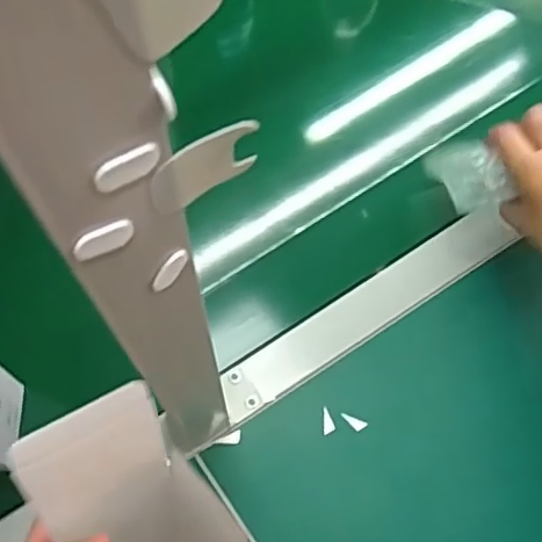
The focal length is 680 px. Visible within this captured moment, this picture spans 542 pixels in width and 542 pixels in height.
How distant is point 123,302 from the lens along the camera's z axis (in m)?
0.233

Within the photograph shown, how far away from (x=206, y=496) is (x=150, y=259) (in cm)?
32.9

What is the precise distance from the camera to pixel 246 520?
19.46 inches

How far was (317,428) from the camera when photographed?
524 mm

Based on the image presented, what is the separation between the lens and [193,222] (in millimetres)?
1238

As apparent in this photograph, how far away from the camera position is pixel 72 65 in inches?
5.50

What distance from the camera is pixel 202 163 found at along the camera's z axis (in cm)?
19.4

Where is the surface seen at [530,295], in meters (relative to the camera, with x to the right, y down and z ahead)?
(0.221, 0.026, 0.586)

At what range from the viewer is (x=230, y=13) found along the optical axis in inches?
33.72

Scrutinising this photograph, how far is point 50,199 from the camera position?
16.6cm

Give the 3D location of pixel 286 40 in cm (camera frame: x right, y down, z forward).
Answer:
(1.9, -28.9, 96.8)

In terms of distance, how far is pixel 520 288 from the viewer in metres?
0.590

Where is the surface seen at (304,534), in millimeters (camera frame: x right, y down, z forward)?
(26, 203, 490)

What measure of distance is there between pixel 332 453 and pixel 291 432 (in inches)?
1.42
